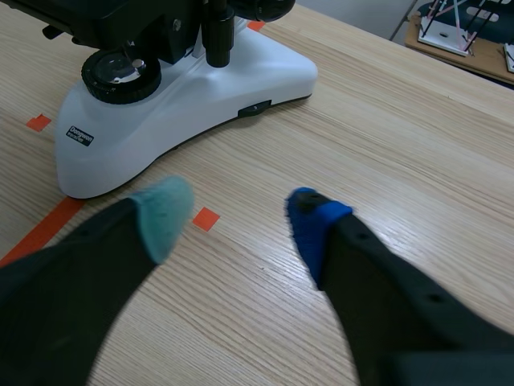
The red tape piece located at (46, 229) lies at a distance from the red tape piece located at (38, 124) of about 0.128 m.
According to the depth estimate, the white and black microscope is 0.280 m from the camera.
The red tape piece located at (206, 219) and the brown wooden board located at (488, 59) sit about 1.155 m from each other.
